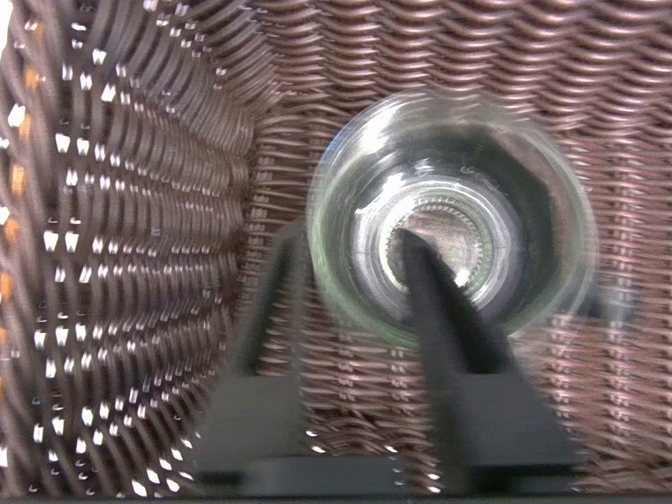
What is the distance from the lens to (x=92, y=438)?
118 mm

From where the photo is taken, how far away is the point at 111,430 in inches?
4.90

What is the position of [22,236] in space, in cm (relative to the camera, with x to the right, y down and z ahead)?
(-7.0, -0.4, 9.7)

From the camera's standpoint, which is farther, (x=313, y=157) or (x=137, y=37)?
(x=313, y=157)

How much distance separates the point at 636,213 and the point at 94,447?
21.1 cm

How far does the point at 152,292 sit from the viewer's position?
0.466 ft

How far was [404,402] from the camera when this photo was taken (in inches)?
7.21

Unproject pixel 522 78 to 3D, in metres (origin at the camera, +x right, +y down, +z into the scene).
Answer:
(0.065, -0.061, 0.162)

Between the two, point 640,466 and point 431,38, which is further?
point 640,466

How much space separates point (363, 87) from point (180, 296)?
107 mm

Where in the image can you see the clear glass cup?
[532,211]

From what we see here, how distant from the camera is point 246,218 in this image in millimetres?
191

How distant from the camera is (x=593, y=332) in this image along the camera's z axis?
0.608 ft

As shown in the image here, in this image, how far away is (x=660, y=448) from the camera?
7.17 inches

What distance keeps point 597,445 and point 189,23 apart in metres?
0.212

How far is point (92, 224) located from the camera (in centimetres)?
11.4

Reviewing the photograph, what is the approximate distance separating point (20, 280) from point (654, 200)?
0.725 feet
